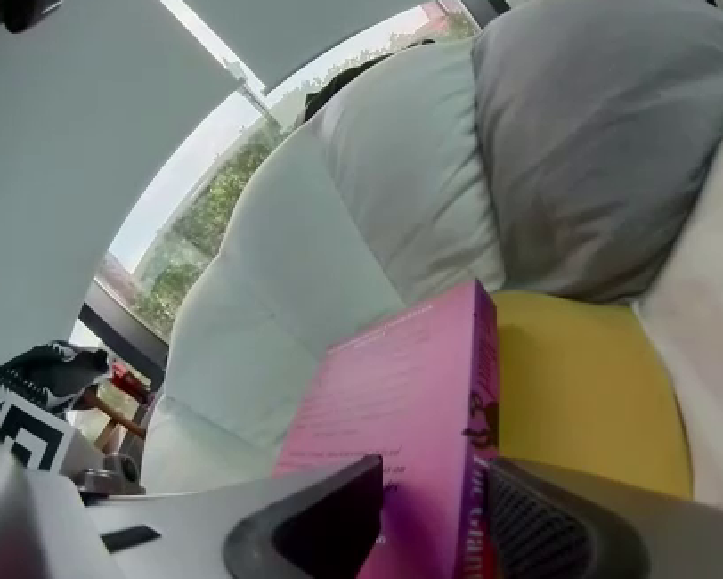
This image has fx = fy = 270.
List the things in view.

A pink book, a sofa with pale, grey and yellow cushioning, gripper fingers, a window with blinds, greenery outside, and a black-and-white patterned box.

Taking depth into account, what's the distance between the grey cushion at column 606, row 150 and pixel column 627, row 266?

Just about 7.7 cm.

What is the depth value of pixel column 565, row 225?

It's 15.1 cm away.

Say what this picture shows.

A gripper is positioned around a pink book on a sofa with pale, grey and yellow cushioning, beside a window.

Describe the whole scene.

A wide-angle, tilted view shows a pink book between the dark fingers of a gripper, in front of a sofa with pale, grey and yellow cushioning. Behind the sofa, a window with partly lowered blinds looks out on greenery. At the left edge there is a white box with a black square pattern among some other items.

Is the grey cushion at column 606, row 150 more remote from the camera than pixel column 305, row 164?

No

